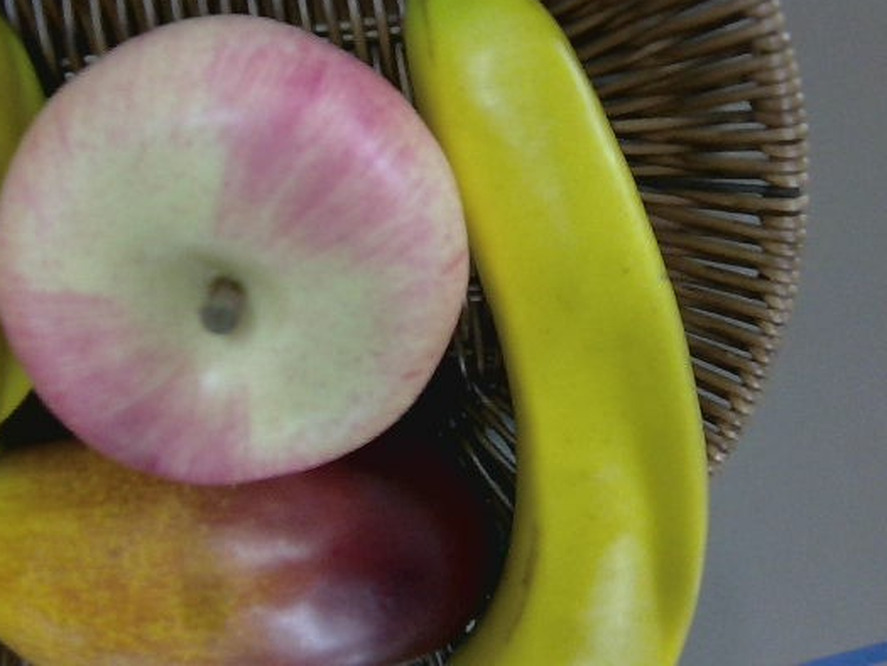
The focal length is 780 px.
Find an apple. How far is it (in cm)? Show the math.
Position in the image: (230, 256)
Edges: (18, 356), (438, 146)
Apparent size = √((438 - 18)² + (356 - 146)²) = 470 px
Physical size ≈ 7.4 cm
Distance = focal length · physical size / apparent size = 780 · 7.4 / 470 = 12.3 cm
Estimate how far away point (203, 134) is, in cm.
11.0
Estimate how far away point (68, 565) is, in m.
0.154
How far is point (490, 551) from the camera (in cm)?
17.1
